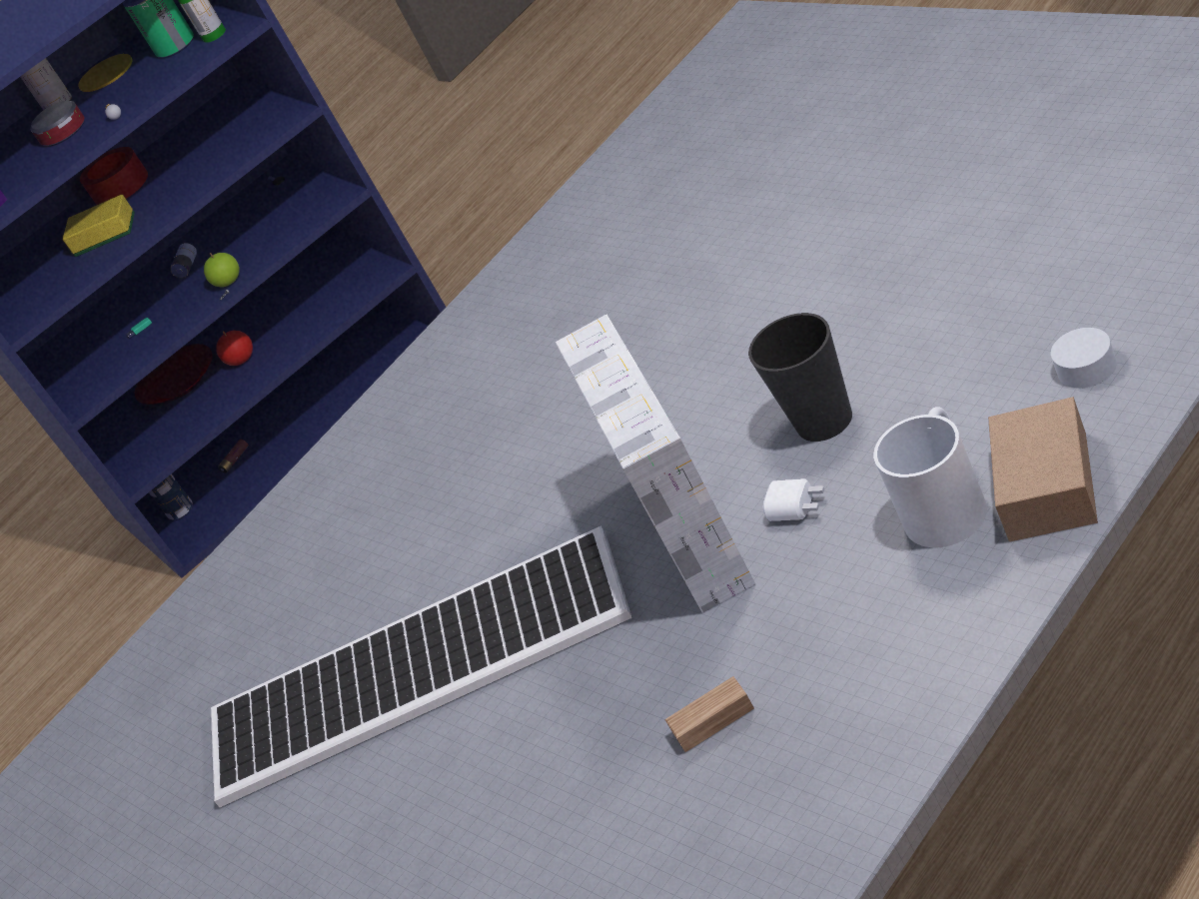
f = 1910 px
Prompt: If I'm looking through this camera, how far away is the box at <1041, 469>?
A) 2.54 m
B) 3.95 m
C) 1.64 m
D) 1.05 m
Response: C

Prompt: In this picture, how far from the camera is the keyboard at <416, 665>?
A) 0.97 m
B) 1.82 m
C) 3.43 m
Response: B

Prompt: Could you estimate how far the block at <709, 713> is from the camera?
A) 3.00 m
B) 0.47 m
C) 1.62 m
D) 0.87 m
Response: C

